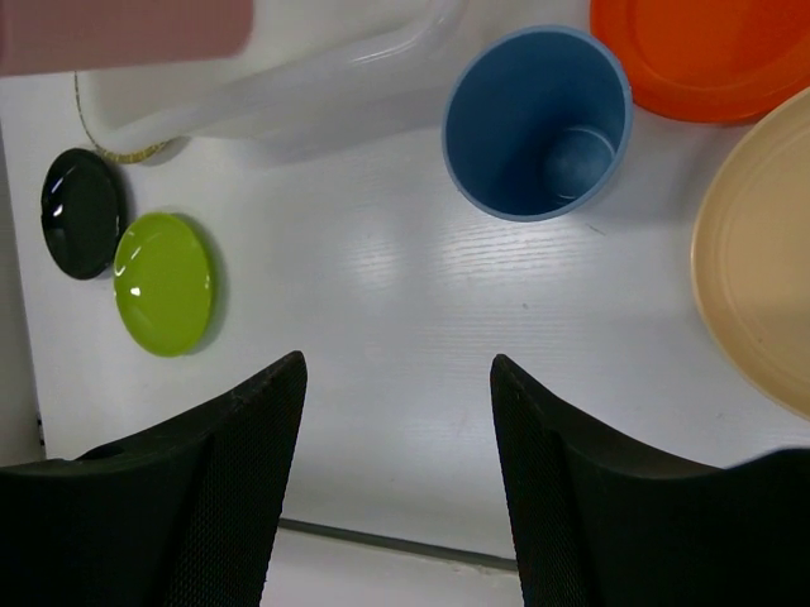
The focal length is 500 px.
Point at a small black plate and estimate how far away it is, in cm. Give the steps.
Pixel: (82, 214)
Endpoints: (84, 149), (84, 280)
Size in the image = 280 - 149 = 131 px
True size ≈ 14.9 cm
Depth = focal length × true size / size in the image = 500 × 14.9 / 131 = 56.9 cm
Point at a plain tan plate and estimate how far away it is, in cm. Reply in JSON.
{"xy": [760, 252], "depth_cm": 29.0}
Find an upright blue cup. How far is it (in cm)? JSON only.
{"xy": [539, 122], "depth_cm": 31.4}
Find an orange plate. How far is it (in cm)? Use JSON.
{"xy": [703, 49], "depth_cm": 29.3}
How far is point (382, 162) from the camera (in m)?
0.405
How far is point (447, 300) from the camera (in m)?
0.389
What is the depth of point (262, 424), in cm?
10.8
